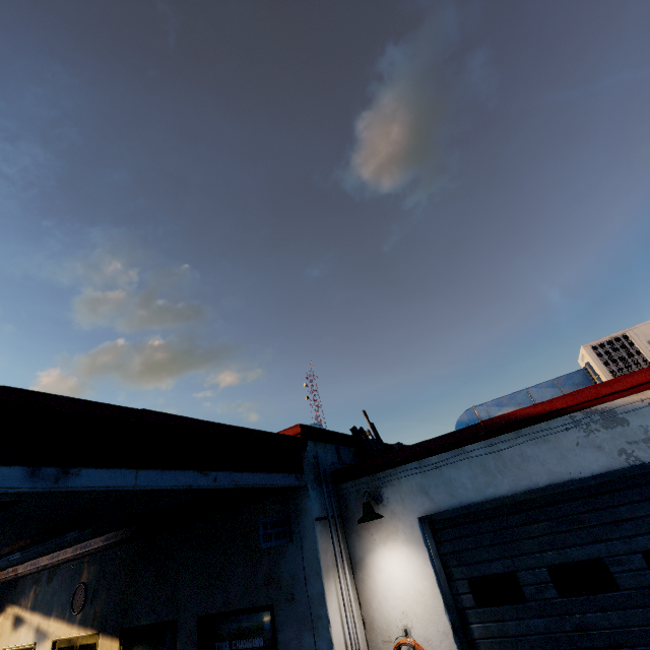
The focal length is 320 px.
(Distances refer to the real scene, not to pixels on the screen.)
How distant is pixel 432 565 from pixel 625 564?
7.80 ft

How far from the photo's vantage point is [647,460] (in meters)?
4.12

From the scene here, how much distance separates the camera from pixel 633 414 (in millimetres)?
4348

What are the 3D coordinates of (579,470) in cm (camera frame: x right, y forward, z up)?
(347, 443, -199)

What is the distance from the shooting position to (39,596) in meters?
8.48

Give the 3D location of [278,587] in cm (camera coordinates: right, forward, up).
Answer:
(-73, 516, -417)

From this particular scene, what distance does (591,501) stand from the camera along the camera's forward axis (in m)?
4.38

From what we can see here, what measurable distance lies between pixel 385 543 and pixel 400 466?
48.3 inches

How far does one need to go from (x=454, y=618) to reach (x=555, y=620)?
1.27 metres

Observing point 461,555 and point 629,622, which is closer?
point 629,622

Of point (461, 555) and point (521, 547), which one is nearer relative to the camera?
point (521, 547)

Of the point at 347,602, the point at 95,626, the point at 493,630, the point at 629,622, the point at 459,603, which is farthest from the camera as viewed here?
the point at 95,626

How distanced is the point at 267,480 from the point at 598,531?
447cm

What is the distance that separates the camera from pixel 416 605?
15.9 ft

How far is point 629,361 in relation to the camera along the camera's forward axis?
5297 millimetres

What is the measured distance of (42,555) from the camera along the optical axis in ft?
27.4

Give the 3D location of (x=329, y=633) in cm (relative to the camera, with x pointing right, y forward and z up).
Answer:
(6, 454, -430)

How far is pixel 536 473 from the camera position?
4.66m

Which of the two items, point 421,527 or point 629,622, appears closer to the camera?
point 629,622

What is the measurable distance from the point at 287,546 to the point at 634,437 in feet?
17.2

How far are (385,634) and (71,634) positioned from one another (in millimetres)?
7380

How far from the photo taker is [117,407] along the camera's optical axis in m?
3.37

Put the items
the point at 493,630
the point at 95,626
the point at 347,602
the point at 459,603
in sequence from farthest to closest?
the point at 95,626 > the point at 347,602 > the point at 459,603 > the point at 493,630
